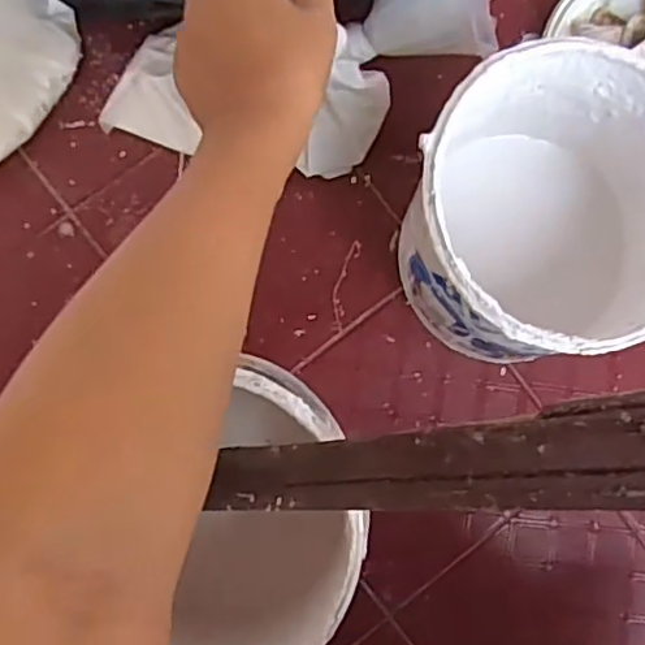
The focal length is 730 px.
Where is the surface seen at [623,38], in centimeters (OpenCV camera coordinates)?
(24.6, -22.6, 58.0)

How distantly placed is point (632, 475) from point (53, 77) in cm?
51.3

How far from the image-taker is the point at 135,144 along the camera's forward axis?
0.609 metres

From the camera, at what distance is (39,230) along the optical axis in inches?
23.76

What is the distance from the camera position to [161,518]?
26.3 cm

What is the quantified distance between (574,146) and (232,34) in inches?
10.49

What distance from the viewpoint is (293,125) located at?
0.384 meters

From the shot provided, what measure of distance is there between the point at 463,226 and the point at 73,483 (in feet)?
1.337

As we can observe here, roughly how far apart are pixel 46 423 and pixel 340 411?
0.358m

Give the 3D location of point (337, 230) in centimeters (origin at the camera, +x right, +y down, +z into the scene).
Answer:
(1.7, -7.1, 59.9)

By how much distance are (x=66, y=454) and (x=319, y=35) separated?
0.267 m

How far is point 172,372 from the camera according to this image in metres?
0.280

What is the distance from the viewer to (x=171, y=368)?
0.919ft

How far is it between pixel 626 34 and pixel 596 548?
0.419 m

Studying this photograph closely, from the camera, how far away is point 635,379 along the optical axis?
57.8 cm

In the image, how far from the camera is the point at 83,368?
0.264 m

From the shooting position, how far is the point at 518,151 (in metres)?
0.547

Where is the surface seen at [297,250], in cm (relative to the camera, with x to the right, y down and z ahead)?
(-1.5, -5.4, 59.6)
